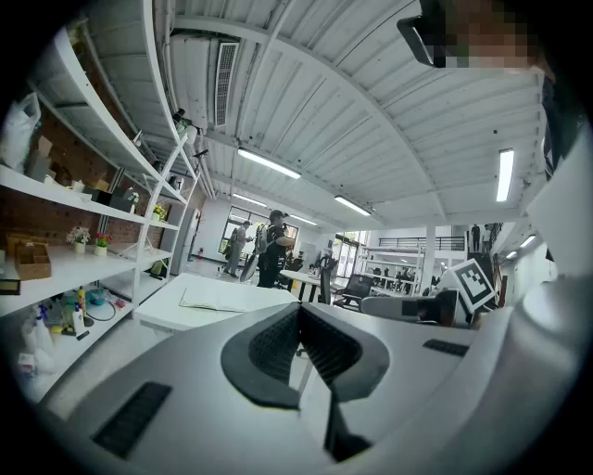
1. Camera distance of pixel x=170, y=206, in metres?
~2.338 metres
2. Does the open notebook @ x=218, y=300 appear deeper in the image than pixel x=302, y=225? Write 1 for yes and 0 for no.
0
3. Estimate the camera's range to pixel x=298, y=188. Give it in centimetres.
~382.4 centimetres
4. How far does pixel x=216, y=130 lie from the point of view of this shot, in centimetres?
~204.4 centimetres
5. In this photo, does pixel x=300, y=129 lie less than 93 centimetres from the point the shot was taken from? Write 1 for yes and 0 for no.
0
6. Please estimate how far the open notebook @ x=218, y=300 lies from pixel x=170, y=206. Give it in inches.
~119.9 inches
